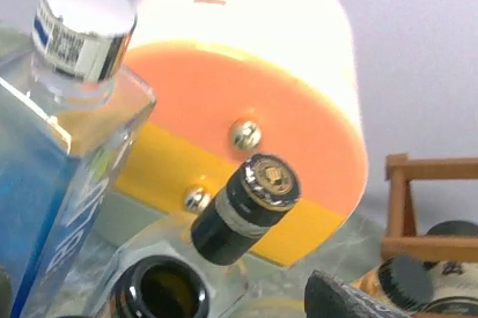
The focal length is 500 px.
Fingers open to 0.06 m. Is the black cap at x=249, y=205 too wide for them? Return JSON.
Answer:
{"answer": false}
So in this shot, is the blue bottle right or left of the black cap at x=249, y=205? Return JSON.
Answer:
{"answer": "left"}
